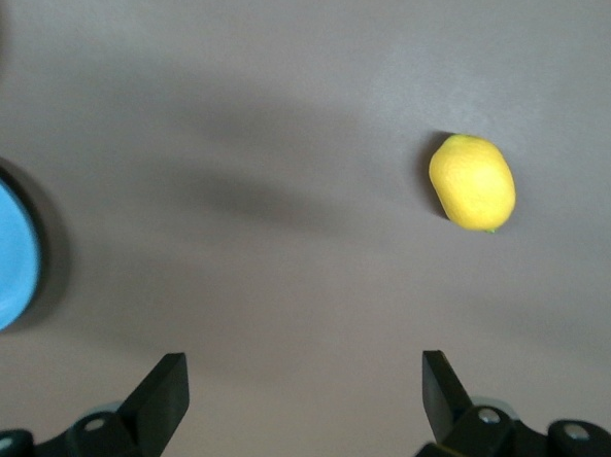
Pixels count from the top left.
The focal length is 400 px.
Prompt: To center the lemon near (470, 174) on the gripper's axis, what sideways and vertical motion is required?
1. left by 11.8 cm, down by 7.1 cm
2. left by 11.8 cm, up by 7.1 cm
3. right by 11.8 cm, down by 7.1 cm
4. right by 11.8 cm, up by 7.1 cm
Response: 4

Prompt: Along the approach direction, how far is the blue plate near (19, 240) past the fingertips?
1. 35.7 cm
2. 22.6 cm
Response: 2

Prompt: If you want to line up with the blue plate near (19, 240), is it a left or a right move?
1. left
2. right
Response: 1

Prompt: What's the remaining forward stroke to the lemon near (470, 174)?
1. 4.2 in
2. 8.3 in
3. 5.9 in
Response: 3

